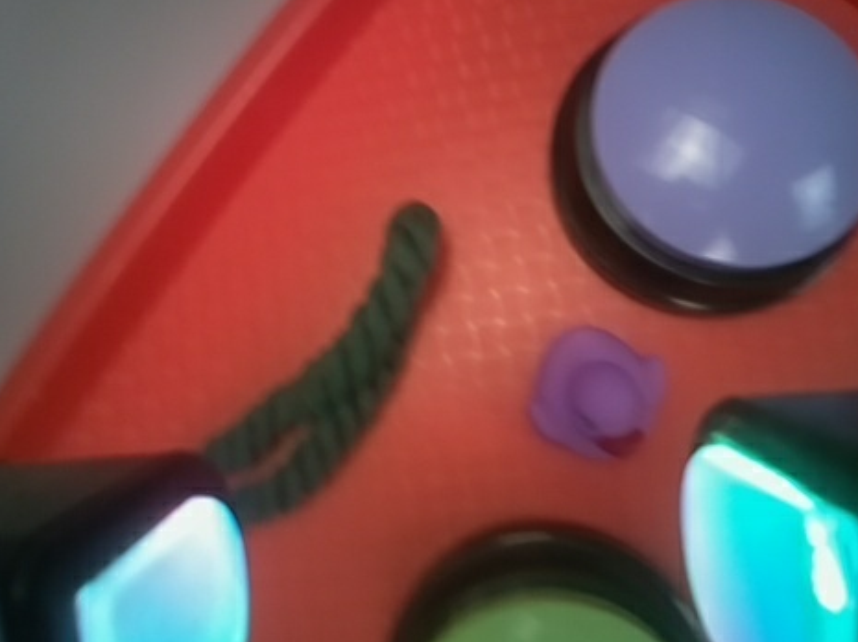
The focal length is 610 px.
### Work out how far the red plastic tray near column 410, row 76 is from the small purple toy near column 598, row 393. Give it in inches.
4.2 inches

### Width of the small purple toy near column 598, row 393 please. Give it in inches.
1.2 inches

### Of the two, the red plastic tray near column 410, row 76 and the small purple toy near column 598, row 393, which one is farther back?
the red plastic tray

